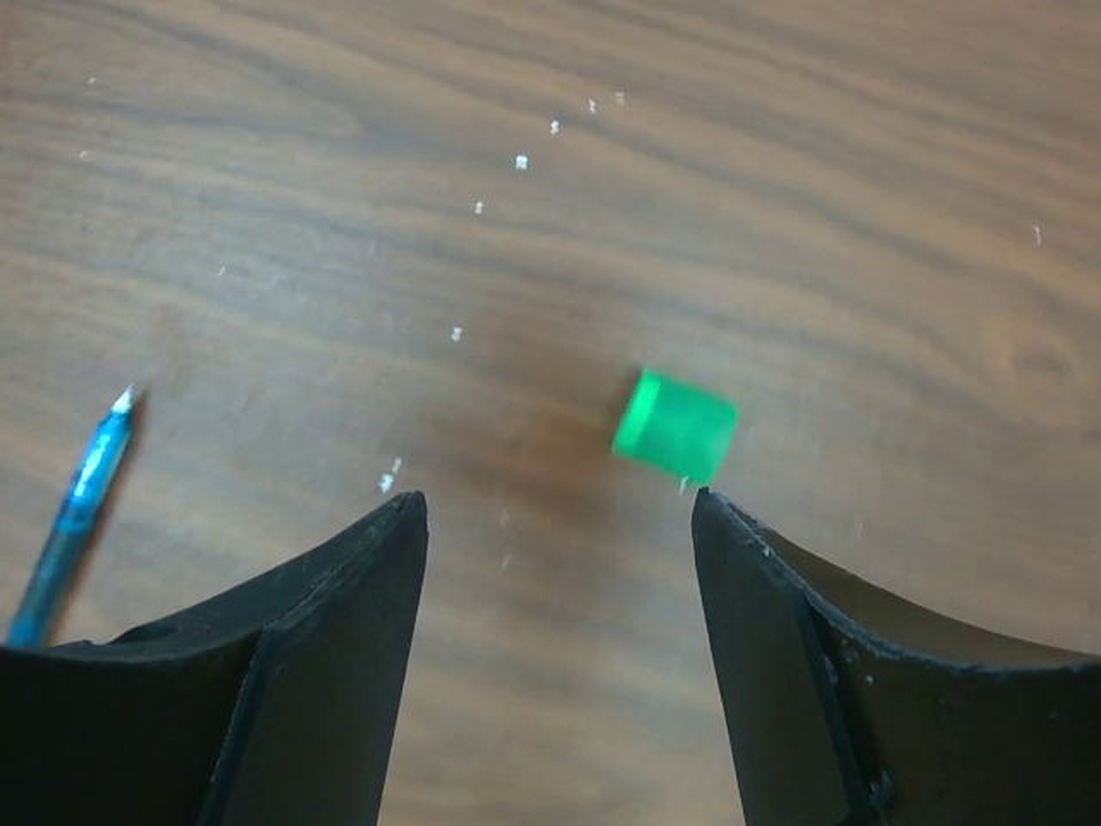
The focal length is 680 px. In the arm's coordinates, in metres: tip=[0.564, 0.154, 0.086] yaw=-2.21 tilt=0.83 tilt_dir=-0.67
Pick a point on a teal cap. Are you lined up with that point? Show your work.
Teal cap: pixel (678, 425)
Going straight down, the gripper lands at: (554, 471)
Gap right in the image ≈ 0.036 m
Gap up in the image ≈ 0.015 m
Image right, in the arm's axes = (cos(yaw), sin(yaw)) = (cos(-2.21), sin(-2.21)) = (-0.597, -0.803)
Image up, in the arm's axes = (-sin(yaw), cos(yaw)) = (0.803, -0.597)
Move = gap right × image right + gap up × image up = 0.036 × (-0.597, -0.803) + 0.015 × (0.803, -0.597) = (-0.009, -0.038) m
New position = tip + move = (0.564, 0.154) + (-0.009, -0.038) = (0.555, 0.116) m
Length of the move = √((-0.009)² + (-0.038)²) = 0.039 m
Lined up (within 0.02 m)? 0.039 ≥ 0.02, so no
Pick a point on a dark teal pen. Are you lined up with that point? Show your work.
Dark teal pen: pixel (74, 523)
Going straight down, the gripper lands at: (554, 471)
Gap right in the image ≈ -0.145 m
Gap up in the image ≈ -0.014 m
Image right, in the arm's axes = (cos(yaw), sin(yaw)) = (cos(-2.21), sin(-2.21)) = (-0.597, -0.803)
Image up, in the arm's axes = (-sin(yaw), cos(yaw)) = (0.803, -0.597)
Move = gap right × image right + gap up × image up = -0.145 × (-0.597, -0.803) + (-0.014) × (0.803, -0.597) = (0.075, 0.125) m
New position = tip + move = (0.564, 0.154) + (0.075, 0.125) = (0.639, 0.279) m
Length of the move = √(0.075² + 0.125²) = 0.146 m
Lined up (within 0.02 m)? 0.146 ≥ 0.02, so no
